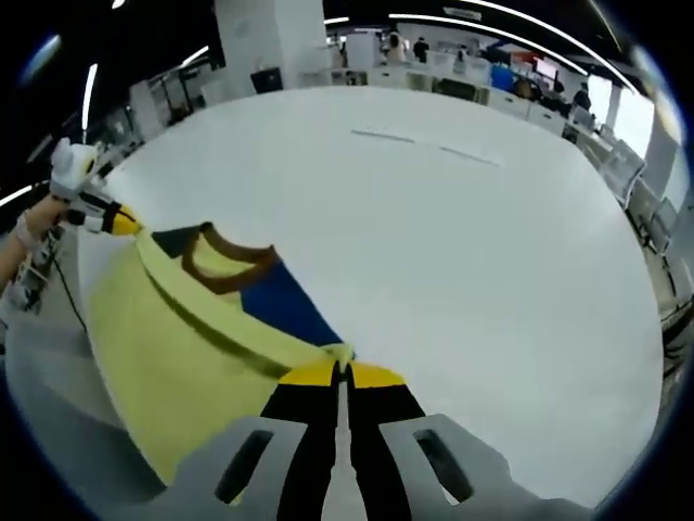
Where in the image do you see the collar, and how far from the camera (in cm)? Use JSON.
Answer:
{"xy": [222, 266], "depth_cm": 21.4}

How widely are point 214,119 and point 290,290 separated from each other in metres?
1.041

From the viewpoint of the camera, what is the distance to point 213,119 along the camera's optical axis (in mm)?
783

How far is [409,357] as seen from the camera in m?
0.146

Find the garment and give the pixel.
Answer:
(163,347)

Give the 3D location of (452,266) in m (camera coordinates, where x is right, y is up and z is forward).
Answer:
(0.099, -0.005, 0.190)

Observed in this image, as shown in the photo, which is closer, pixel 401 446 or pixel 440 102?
pixel 401 446

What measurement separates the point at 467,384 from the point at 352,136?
1.394ft

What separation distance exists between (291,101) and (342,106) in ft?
0.985

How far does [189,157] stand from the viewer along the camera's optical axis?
47.7 cm

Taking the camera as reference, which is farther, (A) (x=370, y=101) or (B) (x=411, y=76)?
(B) (x=411, y=76)

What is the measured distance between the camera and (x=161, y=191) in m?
0.373

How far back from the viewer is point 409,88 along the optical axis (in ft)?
5.611

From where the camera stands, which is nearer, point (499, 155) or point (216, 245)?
point (216, 245)

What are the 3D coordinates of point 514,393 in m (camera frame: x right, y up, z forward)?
(0.127, -0.098, 0.113)

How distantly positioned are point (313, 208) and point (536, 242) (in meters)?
0.268

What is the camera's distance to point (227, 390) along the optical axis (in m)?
0.128

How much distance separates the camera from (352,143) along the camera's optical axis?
369 mm

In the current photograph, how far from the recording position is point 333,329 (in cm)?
16.5
